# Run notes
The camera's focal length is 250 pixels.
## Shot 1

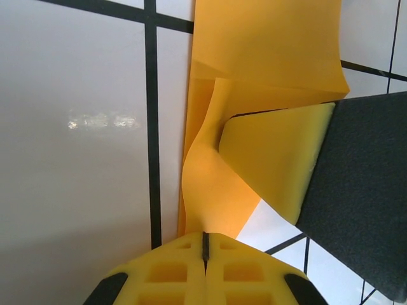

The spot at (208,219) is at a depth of 10.1 cm.
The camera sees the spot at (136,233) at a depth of 8.3 cm.
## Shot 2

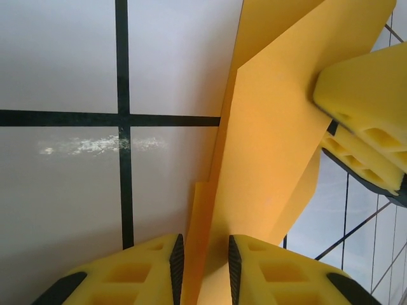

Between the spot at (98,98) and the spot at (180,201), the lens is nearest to the spot at (98,98).
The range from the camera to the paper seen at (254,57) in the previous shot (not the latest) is 10.4 cm.
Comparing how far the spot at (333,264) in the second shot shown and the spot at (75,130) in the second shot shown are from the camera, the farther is the spot at (333,264) in the second shot shown.
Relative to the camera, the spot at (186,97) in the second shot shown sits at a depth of 9.5 cm.
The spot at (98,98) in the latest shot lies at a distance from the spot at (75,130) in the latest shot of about 1.1 cm.
